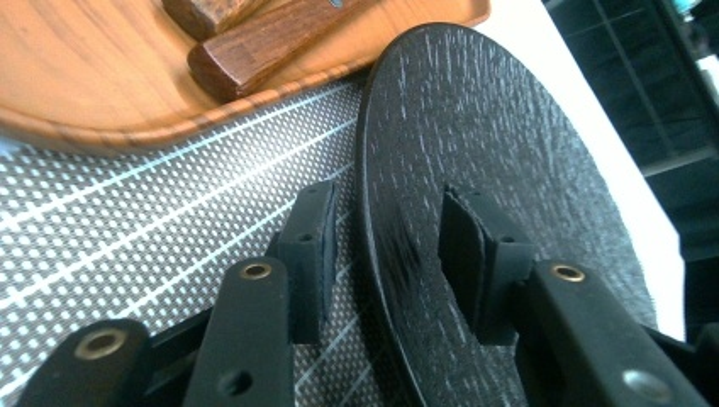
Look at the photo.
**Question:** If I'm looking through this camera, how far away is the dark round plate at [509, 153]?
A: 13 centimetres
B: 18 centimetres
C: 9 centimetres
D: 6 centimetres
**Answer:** B: 18 centimetres

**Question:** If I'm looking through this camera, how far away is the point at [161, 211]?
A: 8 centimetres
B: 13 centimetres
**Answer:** A: 8 centimetres

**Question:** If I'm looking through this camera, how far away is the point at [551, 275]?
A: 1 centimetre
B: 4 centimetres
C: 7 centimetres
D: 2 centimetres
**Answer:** C: 7 centimetres

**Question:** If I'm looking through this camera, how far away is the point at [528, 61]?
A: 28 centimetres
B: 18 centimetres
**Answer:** A: 28 centimetres

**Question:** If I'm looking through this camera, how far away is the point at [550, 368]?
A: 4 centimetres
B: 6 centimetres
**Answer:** B: 6 centimetres

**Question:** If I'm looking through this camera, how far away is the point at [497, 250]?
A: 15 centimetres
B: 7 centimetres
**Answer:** B: 7 centimetres

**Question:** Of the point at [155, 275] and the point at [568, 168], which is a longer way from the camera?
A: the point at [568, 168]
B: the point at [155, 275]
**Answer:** A: the point at [568, 168]

